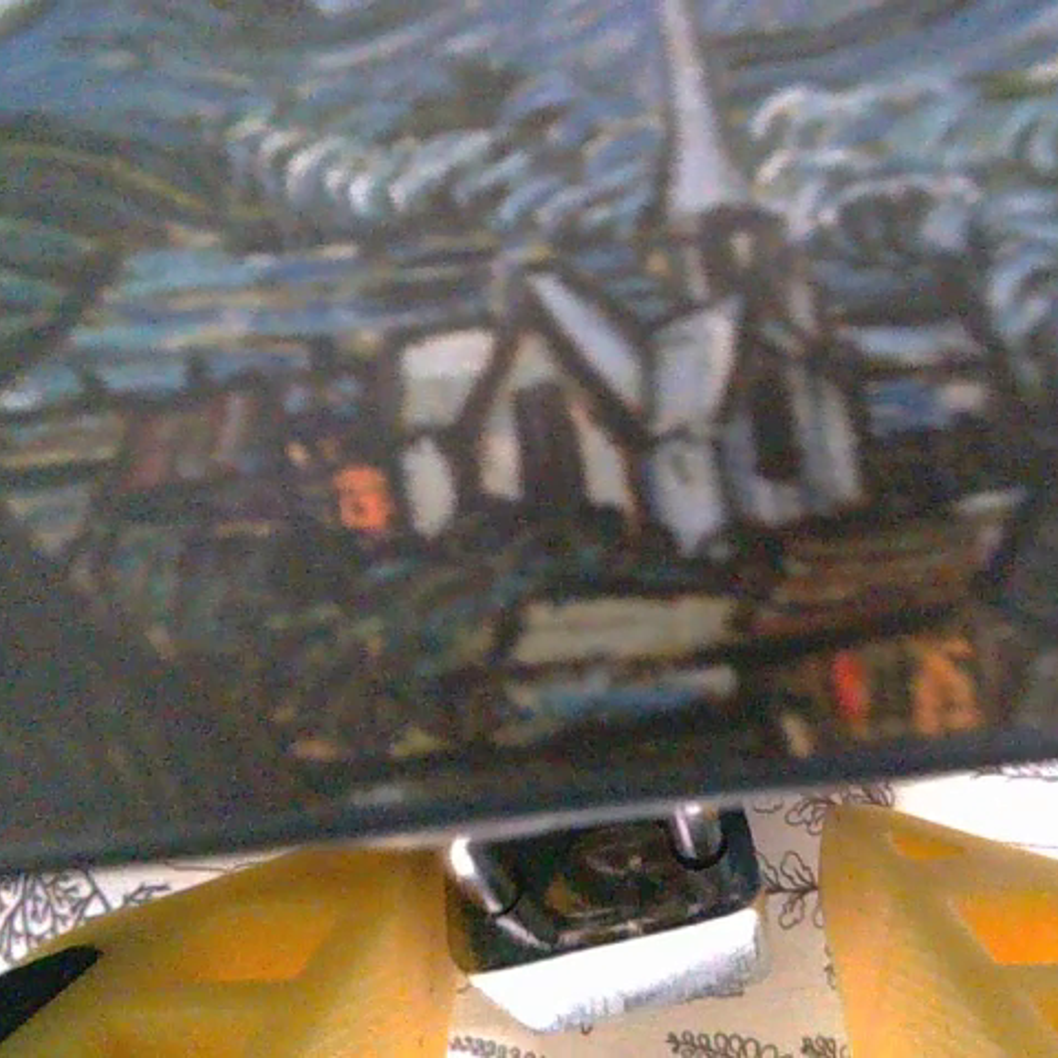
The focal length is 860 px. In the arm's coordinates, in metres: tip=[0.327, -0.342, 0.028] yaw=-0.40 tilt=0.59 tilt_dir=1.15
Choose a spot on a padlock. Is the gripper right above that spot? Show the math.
Padlock: pixel (607, 882)
Going straight down, the gripper lands at: (647, 844)
Gap right in the picture ≈ -0.004 m
Gap up in the picture ≈ 0.001 m
Picture right, in the arm's axes = (cos(yaw), sin(yaw)) = (cos(-0.40), sin(-0.40)) = (0.921, -0.389)
Picture up, in the arm's axes = (-sin(yaw), cos(yaw)) = (0.389, 0.921)
Move = gap right × picture right + gap up × picture up = -0.004 × (0.921, -0.389) + 0.001 × (0.389, 0.921) = (-0.003, 0.002) m
New position = tip + move = (0.327, -0.342) + (-0.003, 0.002) = (0.324, -0.340) m
Distance to move = √((-0.003)² + 0.002²) = 0.004 m
Lined up (within 0.02 m)? 0.004 < 0.02, so yes
